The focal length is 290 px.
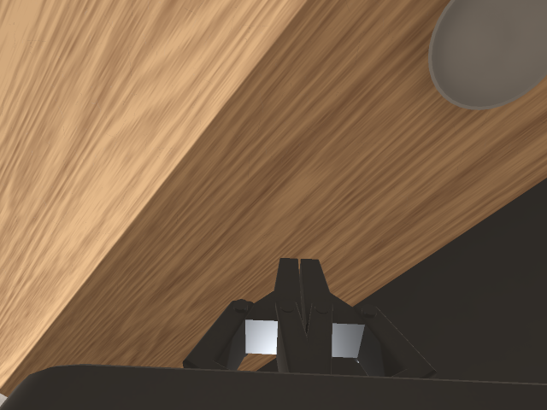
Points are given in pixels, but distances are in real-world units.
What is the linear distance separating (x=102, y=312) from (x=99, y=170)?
0.836ft

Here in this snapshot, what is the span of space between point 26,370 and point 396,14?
0.84 metres

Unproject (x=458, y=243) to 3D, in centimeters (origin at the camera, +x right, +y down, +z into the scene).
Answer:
(37.4, 7.7, 59.6)

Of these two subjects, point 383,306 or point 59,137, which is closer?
point 59,137

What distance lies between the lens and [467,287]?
517mm

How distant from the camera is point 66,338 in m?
0.52

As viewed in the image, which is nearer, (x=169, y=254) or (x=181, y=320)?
(x=169, y=254)

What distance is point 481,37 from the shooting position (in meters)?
0.27

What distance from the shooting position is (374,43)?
287 mm

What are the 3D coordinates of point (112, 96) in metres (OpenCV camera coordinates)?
(-0.182, -0.122, 0.333)

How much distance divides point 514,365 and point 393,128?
359 mm

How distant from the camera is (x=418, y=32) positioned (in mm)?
280

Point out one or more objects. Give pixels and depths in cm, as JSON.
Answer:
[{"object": "bowl", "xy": [488, 51], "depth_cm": 27.8}]

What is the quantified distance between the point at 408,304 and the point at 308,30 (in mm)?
532

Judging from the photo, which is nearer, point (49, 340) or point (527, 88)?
point (527, 88)

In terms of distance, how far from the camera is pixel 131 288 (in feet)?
1.50

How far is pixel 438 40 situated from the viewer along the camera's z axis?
270 mm

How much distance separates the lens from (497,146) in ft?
1.04
